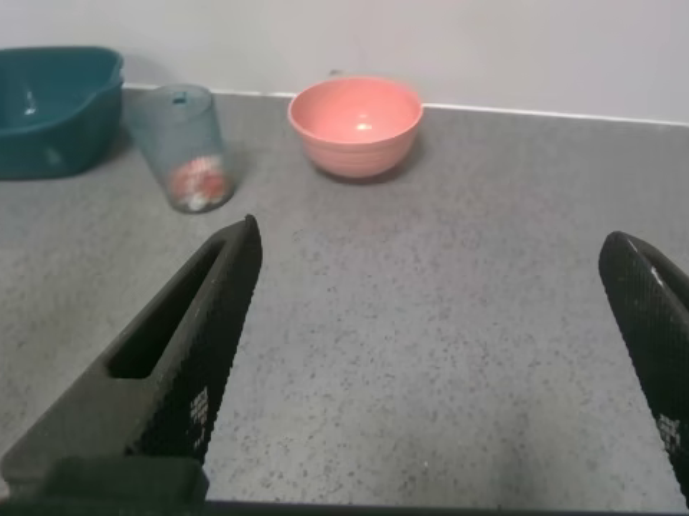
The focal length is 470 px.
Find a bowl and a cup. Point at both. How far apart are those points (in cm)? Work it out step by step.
Bowl: at (353, 125), depth: about 58.0 cm
Cup: at (183, 148), depth: about 43.8 cm
Difference across the image: about 16.3 cm
Depth difference = 58.0 - 43.8 = 14.2 cm
Distance = sqrt(difference across the image^2 + depth difference^2) = sqrt(16.3^2 + 14.2^2) = 21.6 cm
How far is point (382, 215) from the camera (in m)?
0.50
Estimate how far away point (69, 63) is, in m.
0.60
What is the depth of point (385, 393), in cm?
35.3
